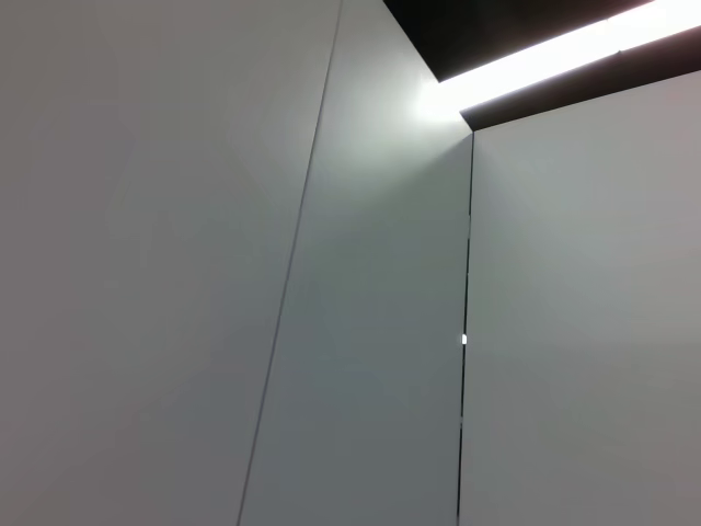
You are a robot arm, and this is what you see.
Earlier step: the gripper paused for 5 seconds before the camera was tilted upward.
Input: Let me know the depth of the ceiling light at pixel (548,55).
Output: 272.6 centimeters
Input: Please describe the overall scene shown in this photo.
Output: The photo looks upward at large, plain panels in pale grey or white, separated by thin seams. A bright, elongated light runs across a dark area at the upper right. No loose objects are visible.
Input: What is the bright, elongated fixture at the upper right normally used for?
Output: It is normally used to illuminate the space around it.
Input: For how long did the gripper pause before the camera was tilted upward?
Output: 5 seconds
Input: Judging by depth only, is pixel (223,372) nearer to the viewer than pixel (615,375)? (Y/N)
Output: Y
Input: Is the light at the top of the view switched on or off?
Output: The light is switched on.
